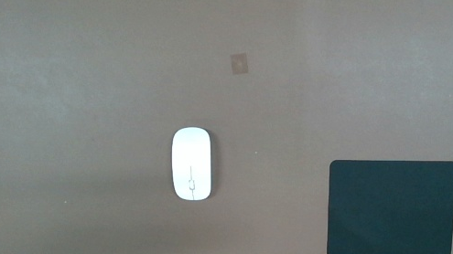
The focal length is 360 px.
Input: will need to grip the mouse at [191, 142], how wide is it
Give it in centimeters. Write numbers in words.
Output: six centimetres
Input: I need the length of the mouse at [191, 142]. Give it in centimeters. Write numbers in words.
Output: eleven centimetres
